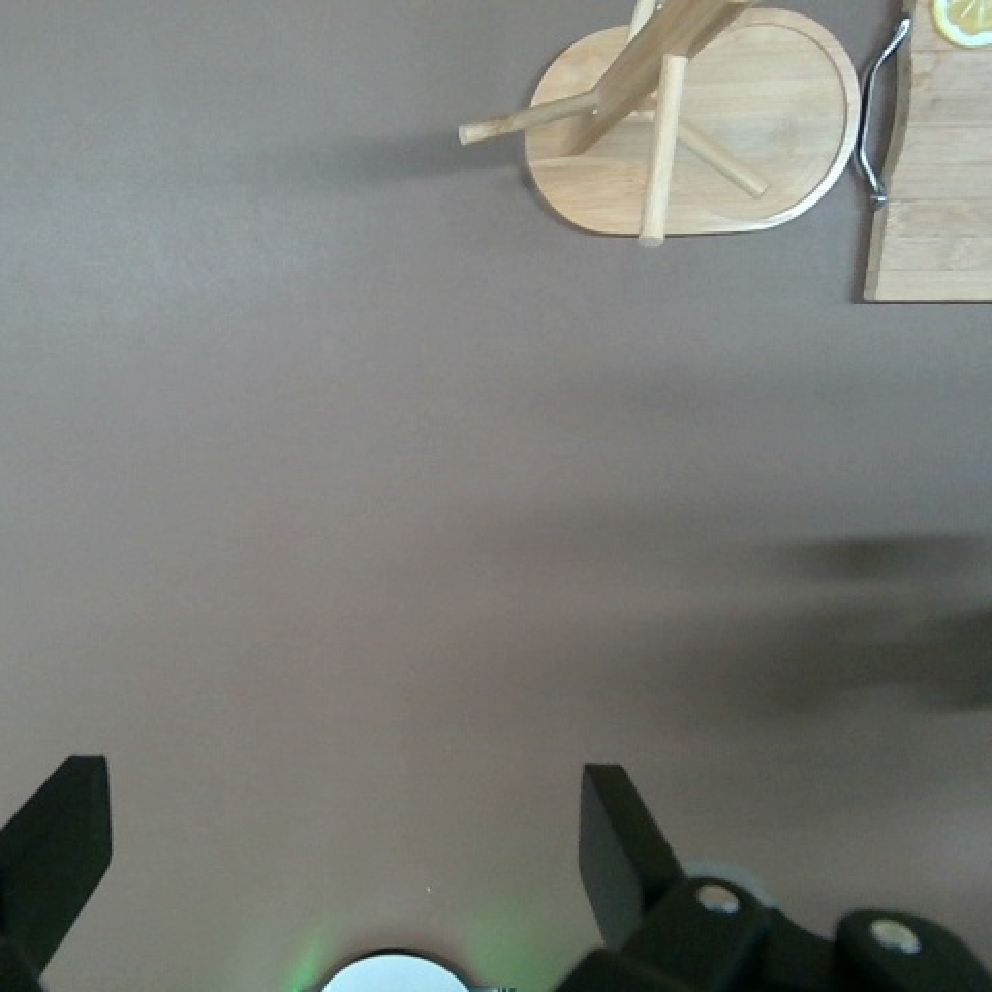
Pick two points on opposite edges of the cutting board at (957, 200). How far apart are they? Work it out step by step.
Actual span ~ 15.9 cm
Opposite edges: (957, 48), (957, 300)
Span in the image = 300 - 48 = 252 px
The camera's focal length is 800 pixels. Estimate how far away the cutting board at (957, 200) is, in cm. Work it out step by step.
Distance from the camera = focal length * actual span / span in the image = 800 * 15.9 / 252 = 50.5 cm
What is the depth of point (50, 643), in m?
0.642
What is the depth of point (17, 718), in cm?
66.0
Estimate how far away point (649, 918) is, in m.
0.104
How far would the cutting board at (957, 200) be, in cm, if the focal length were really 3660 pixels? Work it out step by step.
Distance from the camera = focal length * actual span / span in the image = 3660 * 15.9 / 252 = 230.9 cm
